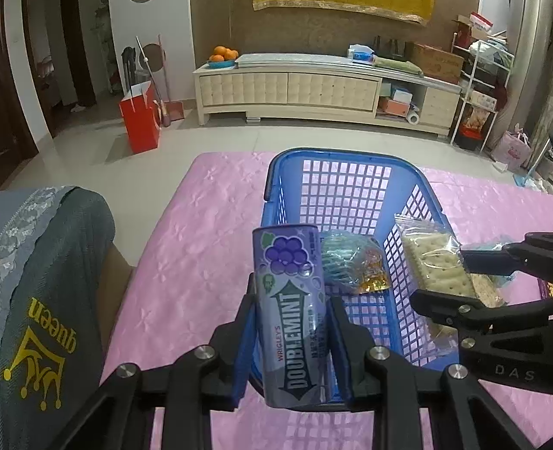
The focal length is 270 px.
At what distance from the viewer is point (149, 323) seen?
286 millimetres

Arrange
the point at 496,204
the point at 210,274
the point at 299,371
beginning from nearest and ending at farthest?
1. the point at 299,371
2. the point at 210,274
3. the point at 496,204

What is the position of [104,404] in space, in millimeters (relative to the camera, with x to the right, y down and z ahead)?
(-50, 50, 50)

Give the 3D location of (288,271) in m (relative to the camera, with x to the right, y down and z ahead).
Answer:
(0.005, 0.019, 0.107)

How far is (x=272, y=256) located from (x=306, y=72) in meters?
1.560

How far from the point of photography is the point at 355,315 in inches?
11.59

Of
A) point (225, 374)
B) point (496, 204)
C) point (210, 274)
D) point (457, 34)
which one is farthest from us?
point (457, 34)

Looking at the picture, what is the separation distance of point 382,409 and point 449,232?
0.178m

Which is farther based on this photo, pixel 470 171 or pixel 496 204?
pixel 470 171

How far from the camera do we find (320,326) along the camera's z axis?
0.101m

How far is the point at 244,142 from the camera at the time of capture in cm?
146.4

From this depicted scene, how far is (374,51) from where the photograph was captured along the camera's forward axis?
1427 millimetres

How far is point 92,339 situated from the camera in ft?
1.485

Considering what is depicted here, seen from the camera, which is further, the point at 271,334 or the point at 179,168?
the point at 179,168

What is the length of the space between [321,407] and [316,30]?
6.463ft

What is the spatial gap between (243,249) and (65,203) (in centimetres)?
48.1

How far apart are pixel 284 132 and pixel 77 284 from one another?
1.376 metres

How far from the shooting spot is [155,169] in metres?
1.320

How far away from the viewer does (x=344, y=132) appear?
5.082 ft

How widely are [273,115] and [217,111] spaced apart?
1.224 ft

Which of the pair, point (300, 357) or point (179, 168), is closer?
point (300, 357)

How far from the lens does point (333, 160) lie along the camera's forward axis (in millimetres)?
307

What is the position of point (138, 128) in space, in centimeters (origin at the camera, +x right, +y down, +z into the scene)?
(-82.1, -57.1, 133.6)
